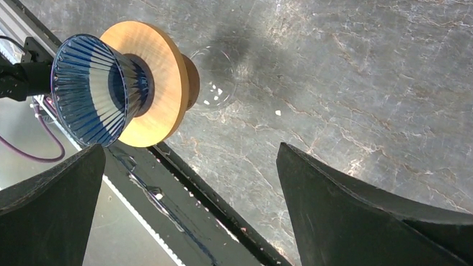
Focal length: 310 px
[INFO] forward distance from fingertips along the tool axis to the filter at x=100, y=79: 140 millimeters
[INFO] left/right shift for the filter at x=100, y=79: left by 89 millimeters
